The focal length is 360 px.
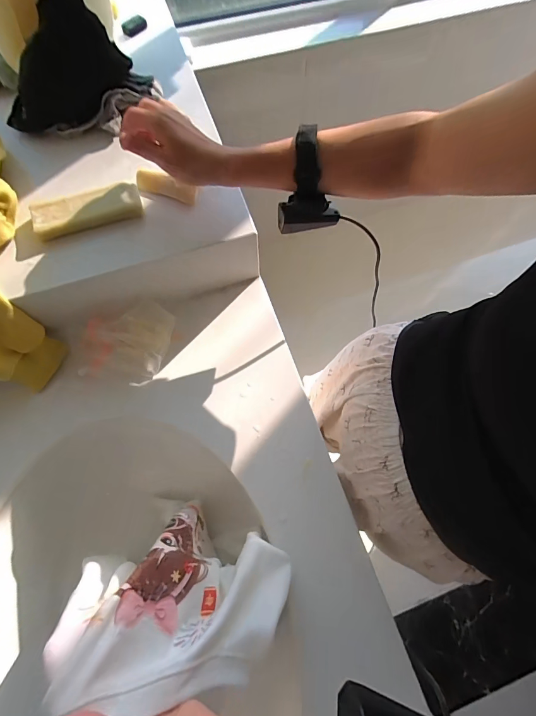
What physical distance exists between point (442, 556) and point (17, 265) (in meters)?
0.57

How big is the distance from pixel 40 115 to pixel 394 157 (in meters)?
0.48

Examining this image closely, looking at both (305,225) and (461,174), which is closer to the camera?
(461,174)

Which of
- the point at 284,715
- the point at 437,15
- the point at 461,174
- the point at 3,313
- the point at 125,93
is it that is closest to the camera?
the point at 461,174

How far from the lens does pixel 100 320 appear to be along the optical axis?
47.0 centimetres

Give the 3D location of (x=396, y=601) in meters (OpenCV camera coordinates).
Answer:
(0.387, 0.735, 1.078)

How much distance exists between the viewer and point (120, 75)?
1.589ft

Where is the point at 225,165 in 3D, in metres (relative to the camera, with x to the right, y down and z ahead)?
(-0.046, -0.207, 0.382)

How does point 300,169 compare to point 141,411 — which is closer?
point 300,169

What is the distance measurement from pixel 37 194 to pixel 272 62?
2.654 feet

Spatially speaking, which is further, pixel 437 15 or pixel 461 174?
pixel 437 15

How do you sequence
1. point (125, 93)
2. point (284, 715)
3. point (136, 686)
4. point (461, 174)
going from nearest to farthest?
1. point (136, 686)
2. point (461, 174)
3. point (284, 715)
4. point (125, 93)

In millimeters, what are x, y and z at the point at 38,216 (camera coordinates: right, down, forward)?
(-284, -174, 437)

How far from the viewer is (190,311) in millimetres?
524

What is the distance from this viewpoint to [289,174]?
1.236 ft

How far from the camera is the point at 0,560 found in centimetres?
43.7

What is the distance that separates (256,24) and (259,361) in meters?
1.00

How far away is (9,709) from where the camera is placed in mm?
403

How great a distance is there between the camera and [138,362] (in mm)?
473

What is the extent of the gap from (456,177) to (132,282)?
0.37 m

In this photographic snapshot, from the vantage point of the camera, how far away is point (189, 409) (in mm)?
477

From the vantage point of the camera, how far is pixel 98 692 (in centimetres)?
24.0

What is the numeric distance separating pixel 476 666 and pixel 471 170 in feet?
4.49
